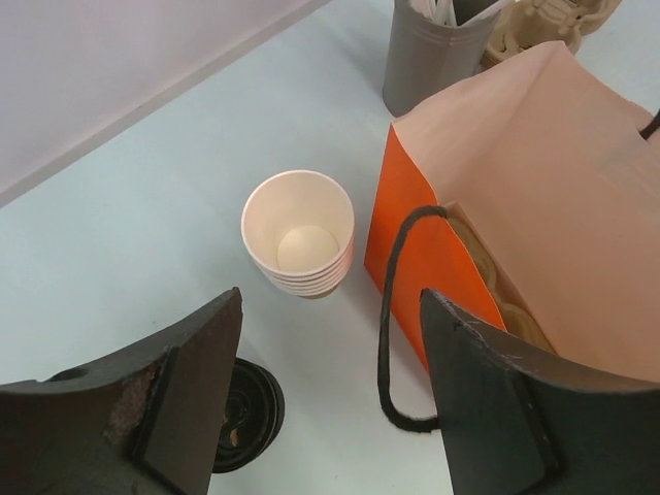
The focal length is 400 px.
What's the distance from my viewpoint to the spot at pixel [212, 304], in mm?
Approx. 125 mm
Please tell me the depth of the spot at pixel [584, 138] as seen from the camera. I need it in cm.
Approx. 24.4 cm
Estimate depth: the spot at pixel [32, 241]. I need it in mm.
Approx. 477 mm
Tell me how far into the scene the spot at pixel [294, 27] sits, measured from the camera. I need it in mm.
Approx. 567 mm
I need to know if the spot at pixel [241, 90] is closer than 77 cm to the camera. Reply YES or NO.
YES
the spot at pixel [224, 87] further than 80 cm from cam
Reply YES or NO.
NO
